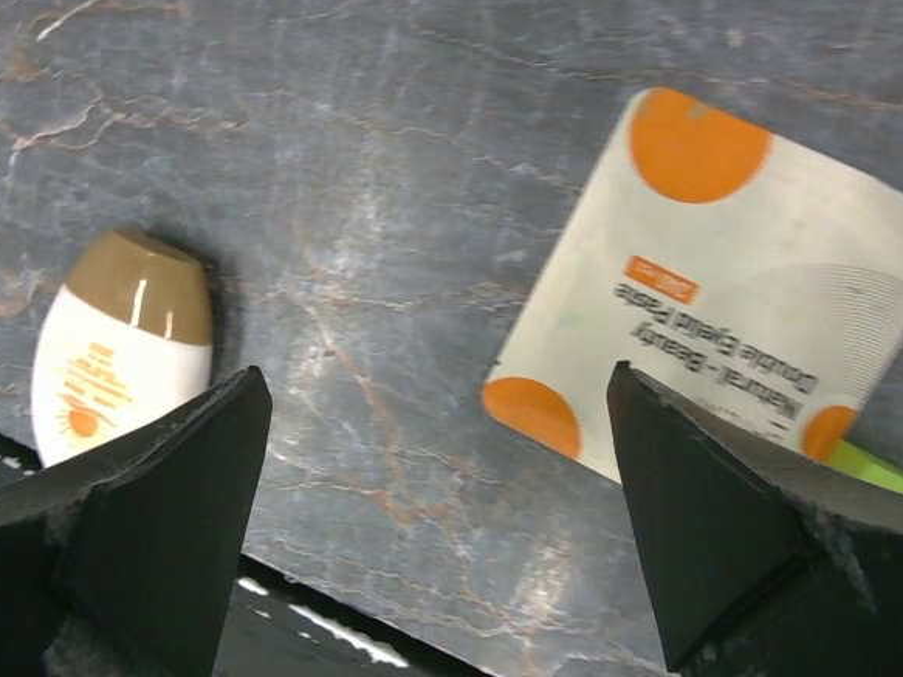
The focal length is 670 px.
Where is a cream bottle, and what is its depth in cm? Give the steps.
Position in the image: (121, 363)
Edges: (37, 347), (211, 347)
Span in pixels = 211 - 37 = 174 px
Actual span: about 6.0 cm
Depth = focal length * actual span / span in pixels = 670 * 6.0 / 174 = 23.1 cm
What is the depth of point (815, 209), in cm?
19.1
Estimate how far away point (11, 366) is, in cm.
25.4
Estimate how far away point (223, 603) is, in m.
0.12
